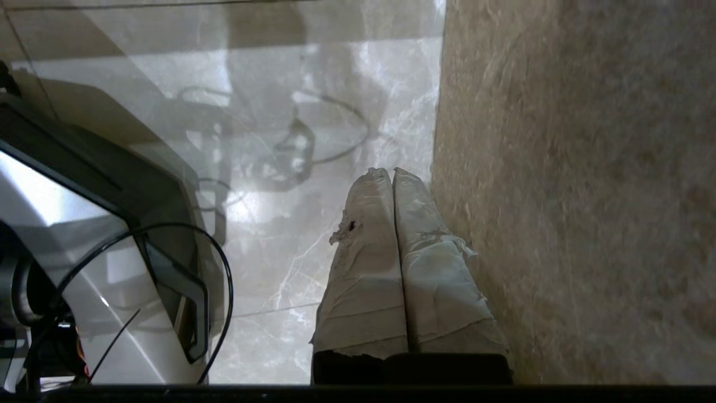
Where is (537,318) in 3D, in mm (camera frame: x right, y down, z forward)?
(201, 129, 408)

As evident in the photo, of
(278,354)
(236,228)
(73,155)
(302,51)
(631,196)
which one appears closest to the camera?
(631,196)

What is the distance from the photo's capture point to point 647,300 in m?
0.27

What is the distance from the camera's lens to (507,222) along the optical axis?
0.45 metres

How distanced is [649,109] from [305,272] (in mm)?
627

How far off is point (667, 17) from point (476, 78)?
0.25 metres

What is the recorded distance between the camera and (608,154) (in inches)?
11.19

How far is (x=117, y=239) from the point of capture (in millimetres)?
379

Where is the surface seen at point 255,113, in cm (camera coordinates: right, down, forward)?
(-16.1, -14.0, 55.2)

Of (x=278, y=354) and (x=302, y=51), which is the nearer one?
(x=302, y=51)

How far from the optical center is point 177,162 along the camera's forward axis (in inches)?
22.50

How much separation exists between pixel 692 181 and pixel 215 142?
0.56 meters

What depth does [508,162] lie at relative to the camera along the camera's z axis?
1.406 ft

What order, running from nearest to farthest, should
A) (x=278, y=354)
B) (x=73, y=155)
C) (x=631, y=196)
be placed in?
(x=631, y=196) → (x=73, y=155) → (x=278, y=354)

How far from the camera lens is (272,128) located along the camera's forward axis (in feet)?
1.87

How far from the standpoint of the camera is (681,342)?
0.803 feet

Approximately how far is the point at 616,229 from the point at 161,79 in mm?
565

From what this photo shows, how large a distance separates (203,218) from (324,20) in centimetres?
38.6

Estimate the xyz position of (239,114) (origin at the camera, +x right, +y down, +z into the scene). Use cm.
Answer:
(-18.6, -13.8, 54.9)

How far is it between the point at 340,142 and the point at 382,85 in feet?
0.38

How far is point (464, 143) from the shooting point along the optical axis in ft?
1.75

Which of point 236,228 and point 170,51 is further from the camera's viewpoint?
point 236,228

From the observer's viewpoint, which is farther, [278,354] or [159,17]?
[278,354]
